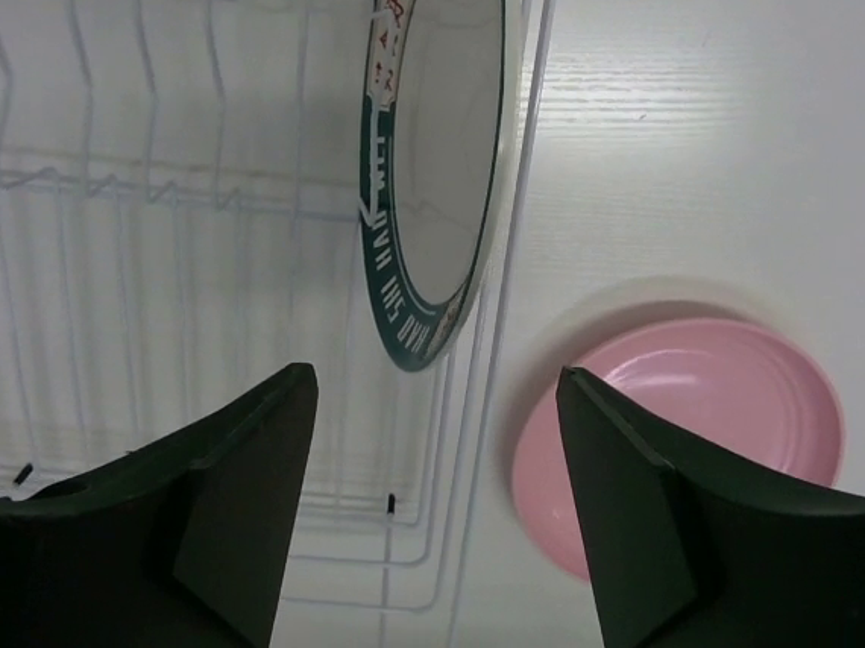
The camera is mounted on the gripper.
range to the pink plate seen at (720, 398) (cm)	37
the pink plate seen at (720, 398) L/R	right
